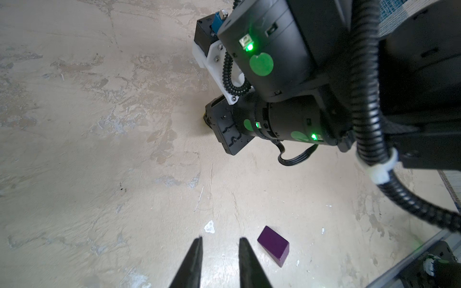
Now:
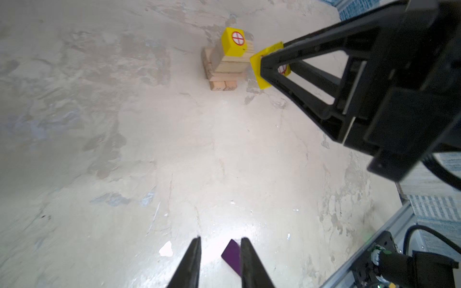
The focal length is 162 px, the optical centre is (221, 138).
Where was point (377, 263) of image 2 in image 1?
[432, 274]
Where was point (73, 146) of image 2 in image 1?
[141, 138]
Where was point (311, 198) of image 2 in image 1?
[344, 196]
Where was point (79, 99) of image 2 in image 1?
[144, 104]
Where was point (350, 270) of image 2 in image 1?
[398, 278]
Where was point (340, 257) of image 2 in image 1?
[384, 261]
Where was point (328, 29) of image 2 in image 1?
moved
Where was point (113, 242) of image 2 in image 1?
[169, 214]
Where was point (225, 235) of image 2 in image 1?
[260, 221]
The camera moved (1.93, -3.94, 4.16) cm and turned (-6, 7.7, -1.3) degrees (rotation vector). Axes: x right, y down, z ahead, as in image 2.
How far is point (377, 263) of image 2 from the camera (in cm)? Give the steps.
In image 1: (432, 274)
Lens distortion: small, but non-square pixels can throw off triangulation
Estimated depth: about 37.5 cm
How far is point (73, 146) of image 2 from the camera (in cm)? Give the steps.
In image 1: (141, 138)
Lens distortion: small
Corrected for the turn = (141, 138) rotated by (6, -7.7, 1.3) degrees = (111, 118)
Shift in x = 111 - 73 = 38 px
Pixels from centre = 111 - 221 = -110 px
Depth = (focal length * move right - pixels from centre * move ahead) / shift = (162 * 1.93 - (-110) * 4.16) / 38 = (312.66 - (-457.6)) / 38 = 770.26 / 38 = 20.3 cm
